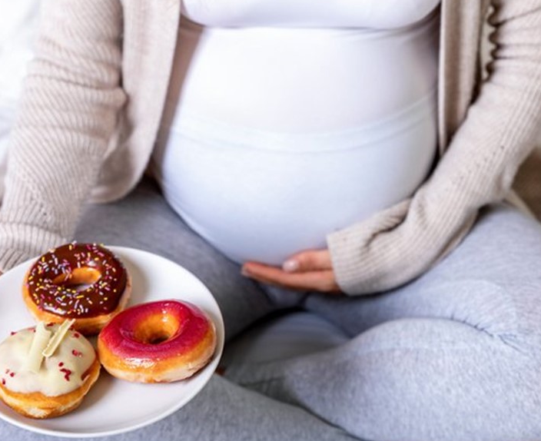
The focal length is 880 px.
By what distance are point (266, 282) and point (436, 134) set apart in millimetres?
266

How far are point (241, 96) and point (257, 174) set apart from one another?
0.09m

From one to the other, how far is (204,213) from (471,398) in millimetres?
359

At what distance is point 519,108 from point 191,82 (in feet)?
1.19

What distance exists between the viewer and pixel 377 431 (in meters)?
0.92

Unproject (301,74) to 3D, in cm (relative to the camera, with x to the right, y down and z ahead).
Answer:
(3, -15, 91)

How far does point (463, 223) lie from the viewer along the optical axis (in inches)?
38.8

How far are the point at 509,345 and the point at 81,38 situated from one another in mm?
546

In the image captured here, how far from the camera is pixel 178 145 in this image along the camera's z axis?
988 millimetres

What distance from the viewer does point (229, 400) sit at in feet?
2.95

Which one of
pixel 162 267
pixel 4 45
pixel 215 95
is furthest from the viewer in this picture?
pixel 4 45

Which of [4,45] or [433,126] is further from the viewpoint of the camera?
[4,45]

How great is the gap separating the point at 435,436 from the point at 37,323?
0.42 meters

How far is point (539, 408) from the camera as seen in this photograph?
0.84 metres

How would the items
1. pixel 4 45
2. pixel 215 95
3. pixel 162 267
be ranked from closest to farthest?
1. pixel 162 267
2. pixel 215 95
3. pixel 4 45

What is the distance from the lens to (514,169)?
3.21ft

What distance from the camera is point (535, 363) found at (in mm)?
839

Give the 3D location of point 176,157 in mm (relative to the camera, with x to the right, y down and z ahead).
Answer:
(-106, -72, 994)

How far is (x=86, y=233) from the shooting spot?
3.26 ft

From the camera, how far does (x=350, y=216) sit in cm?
98

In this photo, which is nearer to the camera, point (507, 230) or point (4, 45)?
point (507, 230)

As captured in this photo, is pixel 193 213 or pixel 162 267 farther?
pixel 193 213

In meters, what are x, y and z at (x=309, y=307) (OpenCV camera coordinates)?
(0.05, 0.11, 1.12)
